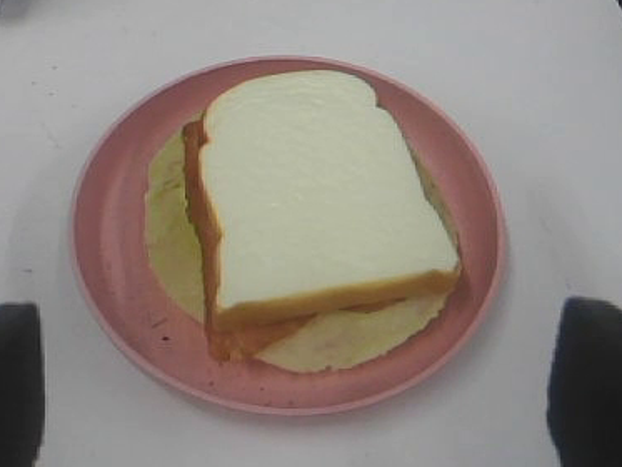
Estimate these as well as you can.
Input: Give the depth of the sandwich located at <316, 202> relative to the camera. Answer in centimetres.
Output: 37.4 centimetres
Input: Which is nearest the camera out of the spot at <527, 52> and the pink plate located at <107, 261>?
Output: the pink plate located at <107, 261>
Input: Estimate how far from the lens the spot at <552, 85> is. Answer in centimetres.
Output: 49.5 centimetres
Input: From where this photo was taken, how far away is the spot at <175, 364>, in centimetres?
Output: 37.6 centimetres
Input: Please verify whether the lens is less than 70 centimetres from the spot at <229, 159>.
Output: yes
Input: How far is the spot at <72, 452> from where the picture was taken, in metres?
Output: 0.361 metres
